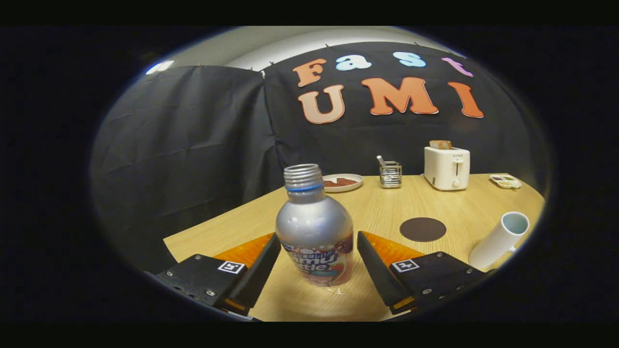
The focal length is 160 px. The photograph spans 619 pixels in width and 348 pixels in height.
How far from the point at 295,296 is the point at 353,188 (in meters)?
0.514

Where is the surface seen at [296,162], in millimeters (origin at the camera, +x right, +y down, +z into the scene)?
(-141, -172, 1278)

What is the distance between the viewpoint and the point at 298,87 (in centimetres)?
102.5

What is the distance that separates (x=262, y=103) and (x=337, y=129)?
765mm

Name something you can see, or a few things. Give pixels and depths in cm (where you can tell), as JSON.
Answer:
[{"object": "desk", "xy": [377, 212], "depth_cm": 39.5}, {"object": "small wire holder", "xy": [390, 174]}, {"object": "white toaster", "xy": [447, 167], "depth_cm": 36.9}, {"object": "white cylindrical cup", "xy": [500, 239]}, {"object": "bottle", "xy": [315, 227], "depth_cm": 12.3}, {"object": "plate", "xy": [343, 182]}]

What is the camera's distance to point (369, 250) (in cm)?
11.3

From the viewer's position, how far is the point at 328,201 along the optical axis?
13.9 centimetres

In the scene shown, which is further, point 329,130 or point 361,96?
point 329,130

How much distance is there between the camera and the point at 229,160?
104.1 centimetres

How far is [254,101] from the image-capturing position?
1.116 metres

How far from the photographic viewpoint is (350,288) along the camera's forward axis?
0.158 metres

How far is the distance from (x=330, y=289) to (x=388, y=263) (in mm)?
131

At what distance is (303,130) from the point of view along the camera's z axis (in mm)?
1132

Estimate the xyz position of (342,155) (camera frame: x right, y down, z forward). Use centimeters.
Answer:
(18.6, -18.4, 100.6)

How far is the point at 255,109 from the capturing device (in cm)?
115.4

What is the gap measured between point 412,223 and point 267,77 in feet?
5.302

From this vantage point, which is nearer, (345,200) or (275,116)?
(345,200)

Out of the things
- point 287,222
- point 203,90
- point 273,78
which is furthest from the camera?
point 273,78
